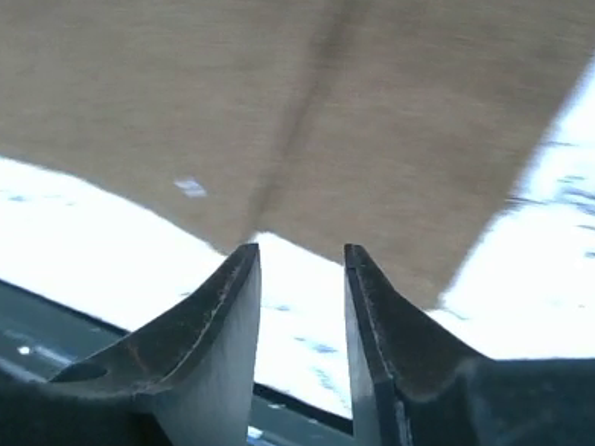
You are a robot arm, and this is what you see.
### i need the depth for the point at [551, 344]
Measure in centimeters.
That's 22.9 centimeters.

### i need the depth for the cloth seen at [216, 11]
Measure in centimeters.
That's 19.1 centimeters.

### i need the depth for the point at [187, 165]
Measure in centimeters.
That's 24.9 centimeters.

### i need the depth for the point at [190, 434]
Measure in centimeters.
That's 7.4 centimeters.

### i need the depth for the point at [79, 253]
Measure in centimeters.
That's 35.1 centimeters.

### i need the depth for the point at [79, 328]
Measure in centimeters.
That's 43.0 centimeters.

